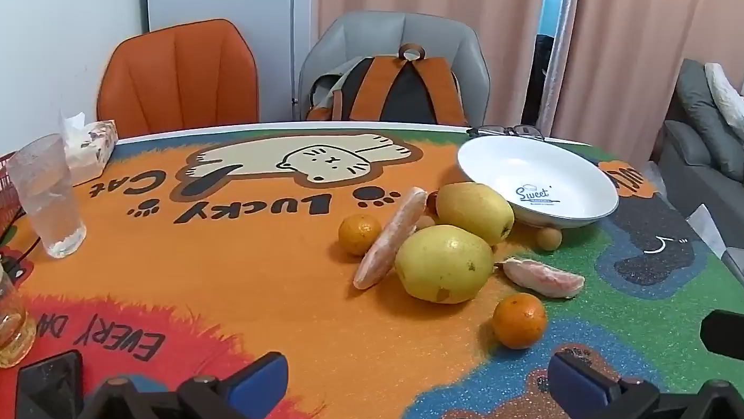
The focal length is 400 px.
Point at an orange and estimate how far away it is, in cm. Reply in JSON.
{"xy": [519, 320], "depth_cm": 27.9}
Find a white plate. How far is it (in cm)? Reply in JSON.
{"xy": [551, 186], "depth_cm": 49.9}
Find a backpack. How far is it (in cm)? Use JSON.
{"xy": [383, 87], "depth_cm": 82.3}
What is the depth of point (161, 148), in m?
0.517
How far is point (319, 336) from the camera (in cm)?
28.7
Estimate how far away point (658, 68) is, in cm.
159.5
